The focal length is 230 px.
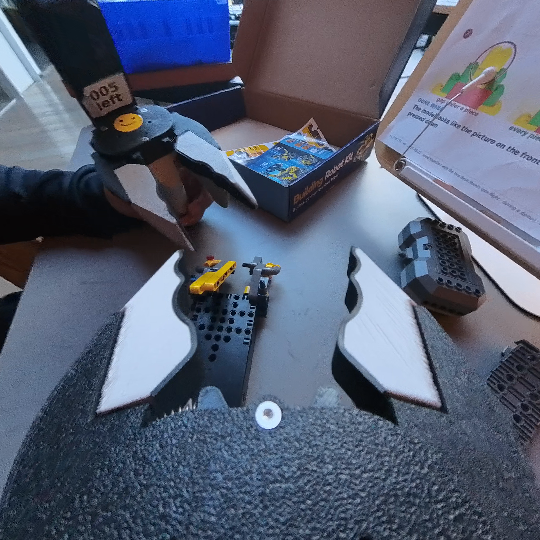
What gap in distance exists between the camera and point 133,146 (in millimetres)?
196

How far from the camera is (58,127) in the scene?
236.4 centimetres

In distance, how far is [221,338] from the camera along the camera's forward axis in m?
0.19

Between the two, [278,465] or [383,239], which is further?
[383,239]

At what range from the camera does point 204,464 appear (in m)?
0.04

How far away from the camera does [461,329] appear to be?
0.693 feet

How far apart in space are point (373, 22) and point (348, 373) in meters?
0.50

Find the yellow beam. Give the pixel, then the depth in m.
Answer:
(213, 277), 0.193 m

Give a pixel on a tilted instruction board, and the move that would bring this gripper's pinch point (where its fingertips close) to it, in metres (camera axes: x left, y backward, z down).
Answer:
(482,116), offset (-0.191, -0.050, -0.123)

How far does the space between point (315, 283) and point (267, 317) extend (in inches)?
2.55

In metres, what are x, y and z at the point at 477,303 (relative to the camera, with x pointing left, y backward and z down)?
(-0.175, -0.191, 0.028)

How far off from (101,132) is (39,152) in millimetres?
2823

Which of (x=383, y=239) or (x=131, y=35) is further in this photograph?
(x=131, y=35)

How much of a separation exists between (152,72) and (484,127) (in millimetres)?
639

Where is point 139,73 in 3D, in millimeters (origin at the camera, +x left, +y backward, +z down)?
(292, -506, -438)

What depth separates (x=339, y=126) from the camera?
40.1 centimetres

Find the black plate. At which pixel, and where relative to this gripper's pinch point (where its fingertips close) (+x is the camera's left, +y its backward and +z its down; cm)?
(225,336), offset (3.7, -3.7, 6.9)

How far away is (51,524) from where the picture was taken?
0.04 meters

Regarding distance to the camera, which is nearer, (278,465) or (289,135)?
(278,465)

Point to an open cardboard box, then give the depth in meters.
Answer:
[292, 146], 0.410 meters

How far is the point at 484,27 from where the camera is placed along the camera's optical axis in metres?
0.20
